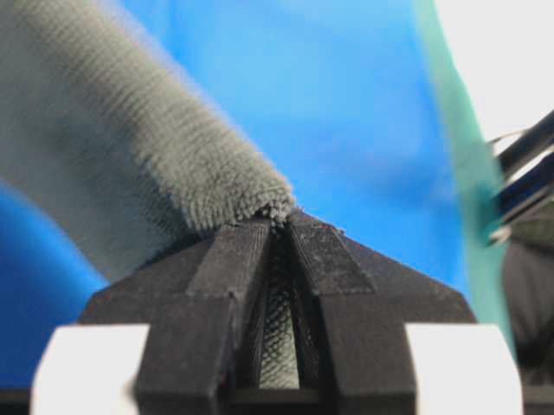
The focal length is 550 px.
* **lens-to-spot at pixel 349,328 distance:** 7.4 cm
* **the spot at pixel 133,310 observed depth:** 7.8 cm
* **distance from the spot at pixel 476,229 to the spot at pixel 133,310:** 38.8 cm
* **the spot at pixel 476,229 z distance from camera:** 42.2 cm
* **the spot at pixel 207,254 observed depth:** 10.4 cm
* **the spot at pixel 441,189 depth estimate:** 43.3 cm
